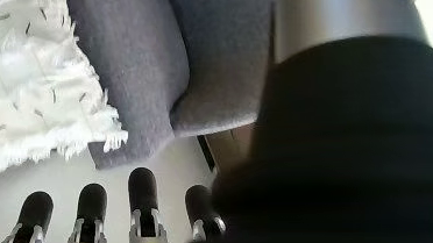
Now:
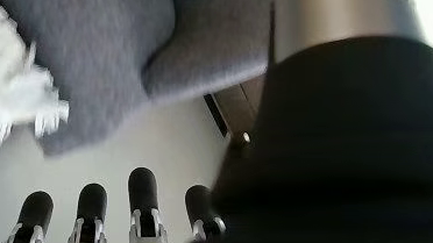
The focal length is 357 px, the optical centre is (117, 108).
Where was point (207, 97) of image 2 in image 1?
[201, 138]
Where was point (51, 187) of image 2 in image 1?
hidden
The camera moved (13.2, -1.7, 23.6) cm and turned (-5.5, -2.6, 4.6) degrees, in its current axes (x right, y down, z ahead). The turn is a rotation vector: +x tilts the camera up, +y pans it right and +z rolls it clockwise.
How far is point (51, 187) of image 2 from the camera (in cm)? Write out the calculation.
In image 1: hidden, so can't triangulate
Depth by eye ≈ 94.1 cm
